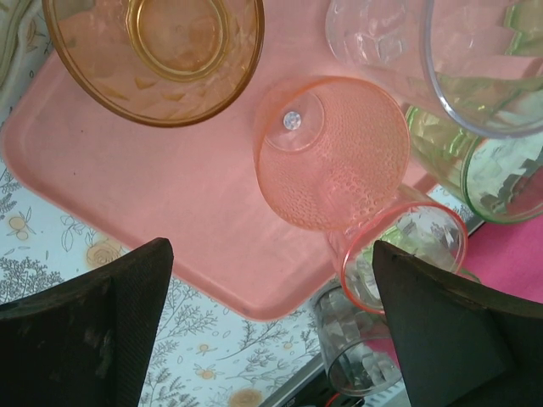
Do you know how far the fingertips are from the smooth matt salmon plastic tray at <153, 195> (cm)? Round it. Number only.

14

